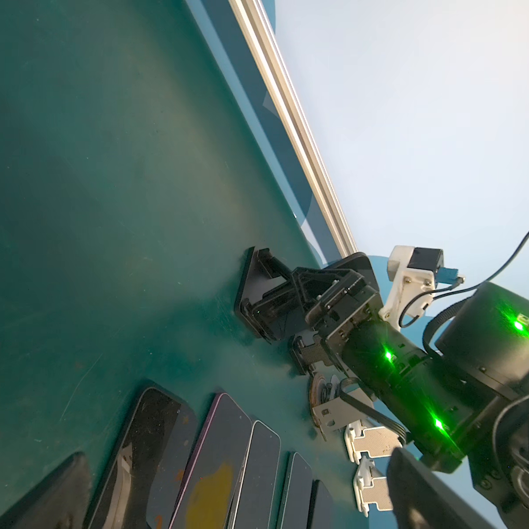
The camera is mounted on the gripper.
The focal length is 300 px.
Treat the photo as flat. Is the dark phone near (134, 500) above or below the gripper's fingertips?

Below

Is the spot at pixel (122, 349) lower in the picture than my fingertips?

Nope

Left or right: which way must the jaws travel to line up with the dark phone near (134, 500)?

Left

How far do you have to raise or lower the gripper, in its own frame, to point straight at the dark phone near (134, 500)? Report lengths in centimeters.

14.8 cm down

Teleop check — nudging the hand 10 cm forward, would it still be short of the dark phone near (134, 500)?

Nope

